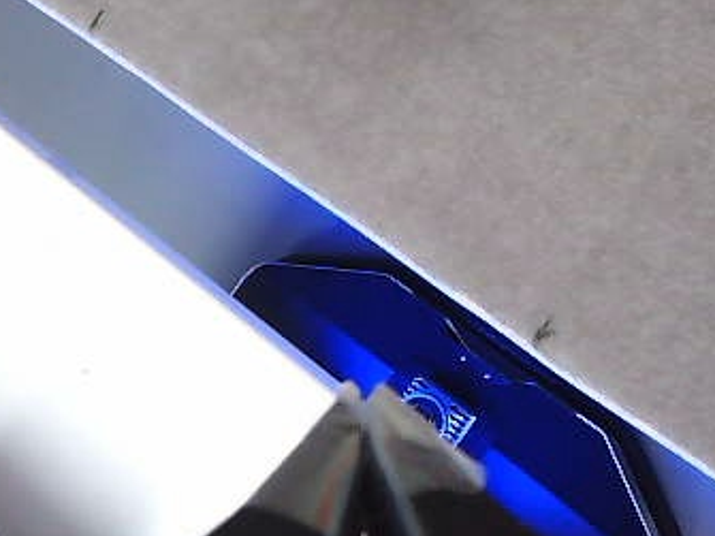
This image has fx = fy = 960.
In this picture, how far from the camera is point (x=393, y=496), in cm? 10.2 centimeters
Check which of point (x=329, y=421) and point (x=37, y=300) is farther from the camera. point (x=37, y=300)
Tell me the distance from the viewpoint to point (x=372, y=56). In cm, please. 35.0 centimeters
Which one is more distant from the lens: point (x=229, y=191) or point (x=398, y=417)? point (x=229, y=191)
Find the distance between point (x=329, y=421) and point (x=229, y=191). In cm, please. 110.0 centimeters
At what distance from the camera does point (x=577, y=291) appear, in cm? 31.8 centimeters
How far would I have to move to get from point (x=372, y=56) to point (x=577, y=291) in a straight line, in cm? 11.3 centimeters
